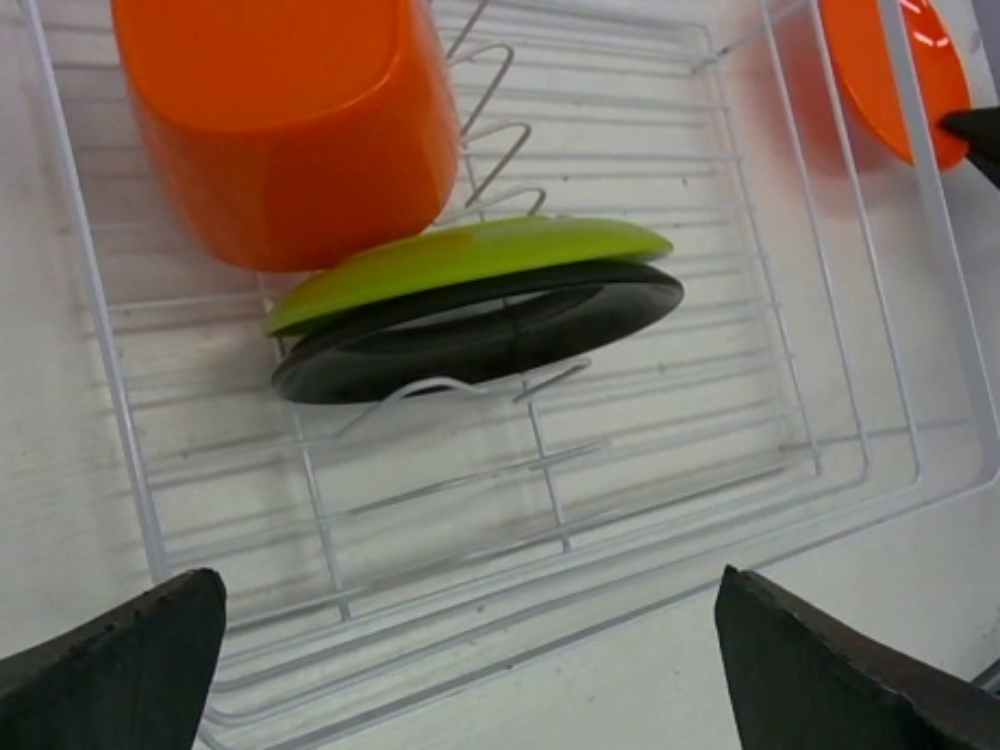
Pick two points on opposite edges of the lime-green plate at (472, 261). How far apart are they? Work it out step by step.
Real size: about 12.2 cm
Edges: (286, 297), (637, 226)
Size in pixels = sqrt((637 - 286)^2 + (297 - 226)^2) = 358 px
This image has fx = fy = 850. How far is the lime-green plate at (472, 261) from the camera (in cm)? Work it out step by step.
Depth = focal length * real size / size in pixels = 850 * 12.2 / 358 = 29.0 cm
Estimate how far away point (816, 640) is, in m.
0.104
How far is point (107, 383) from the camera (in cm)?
32.3
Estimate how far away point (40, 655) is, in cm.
10.7
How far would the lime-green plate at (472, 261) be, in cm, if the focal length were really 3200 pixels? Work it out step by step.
Depth = focal length * real size / size in pixels = 3200 * 12.2 / 358 = 109.1 cm
